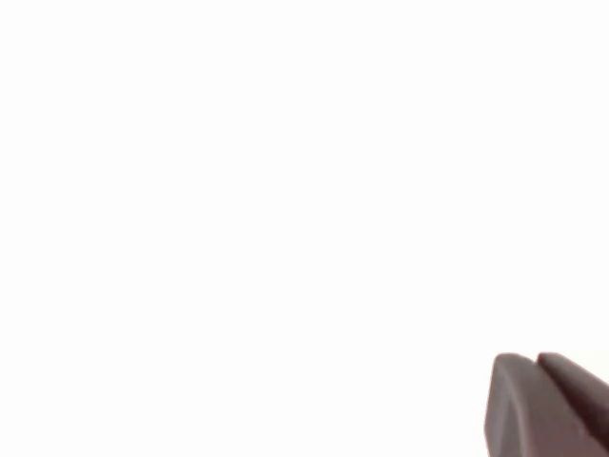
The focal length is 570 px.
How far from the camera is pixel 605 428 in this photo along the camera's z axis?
0.086m

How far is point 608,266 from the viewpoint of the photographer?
555mm

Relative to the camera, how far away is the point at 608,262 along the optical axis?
1.819ft

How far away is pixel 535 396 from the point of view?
9.2cm
